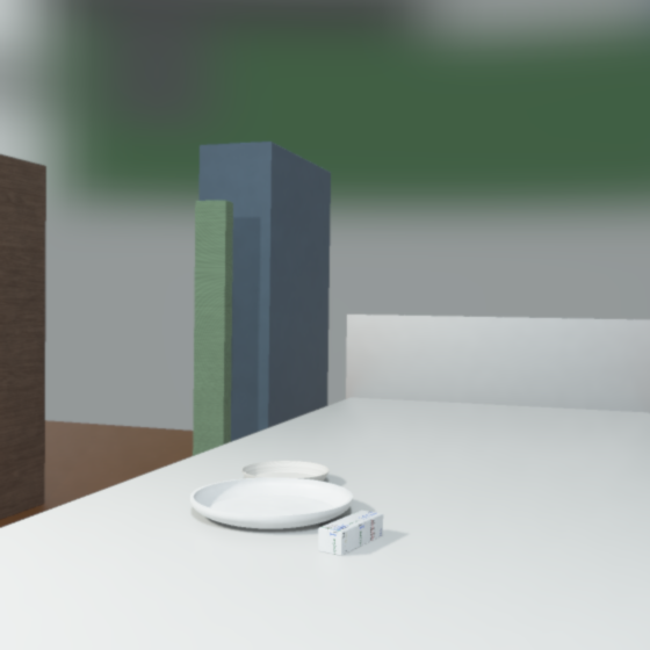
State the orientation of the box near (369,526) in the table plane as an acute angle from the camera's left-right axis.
58 deg

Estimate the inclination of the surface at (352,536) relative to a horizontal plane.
90 deg

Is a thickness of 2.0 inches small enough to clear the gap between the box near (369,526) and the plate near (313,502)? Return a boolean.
False

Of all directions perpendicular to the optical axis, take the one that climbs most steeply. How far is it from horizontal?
89 deg

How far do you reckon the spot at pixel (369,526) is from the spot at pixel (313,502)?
5.5 inches

